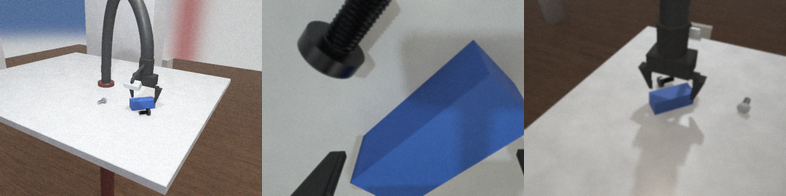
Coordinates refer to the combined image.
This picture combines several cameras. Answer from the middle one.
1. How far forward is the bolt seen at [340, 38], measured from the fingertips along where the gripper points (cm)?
The bolt seen at [340, 38]: 1.5cm.
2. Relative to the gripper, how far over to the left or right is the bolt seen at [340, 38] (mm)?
42mm to the left, more or less.
